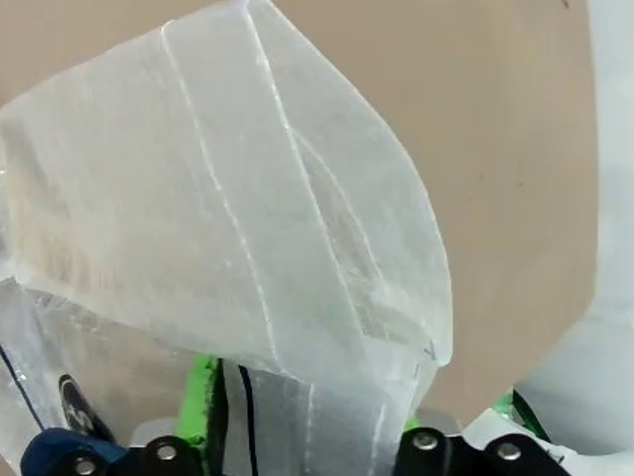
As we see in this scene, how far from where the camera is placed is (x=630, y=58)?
898 millimetres

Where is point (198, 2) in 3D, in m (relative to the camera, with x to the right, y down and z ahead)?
(-0.074, -0.146, 0.313)

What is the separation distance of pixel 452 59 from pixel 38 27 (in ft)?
1.12

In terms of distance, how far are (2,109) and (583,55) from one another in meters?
0.65

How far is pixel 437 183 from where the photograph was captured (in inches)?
18.66

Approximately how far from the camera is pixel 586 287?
722 millimetres

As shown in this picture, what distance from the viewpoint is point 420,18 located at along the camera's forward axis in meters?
0.43

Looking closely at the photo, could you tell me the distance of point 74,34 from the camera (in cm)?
27.3

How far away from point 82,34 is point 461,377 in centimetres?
47.5

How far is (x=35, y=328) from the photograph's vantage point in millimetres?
280

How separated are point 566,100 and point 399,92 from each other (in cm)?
29.9

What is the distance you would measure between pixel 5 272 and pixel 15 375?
6.2 cm

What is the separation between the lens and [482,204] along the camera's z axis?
521 millimetres

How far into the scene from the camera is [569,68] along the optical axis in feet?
1.96

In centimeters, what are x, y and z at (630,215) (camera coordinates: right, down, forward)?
(64.4, -5.0, 99.9)

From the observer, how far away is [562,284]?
666 mm

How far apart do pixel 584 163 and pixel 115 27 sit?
599 millimetres

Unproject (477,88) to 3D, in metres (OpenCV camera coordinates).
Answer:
(0.151, -0.142, 0.489)
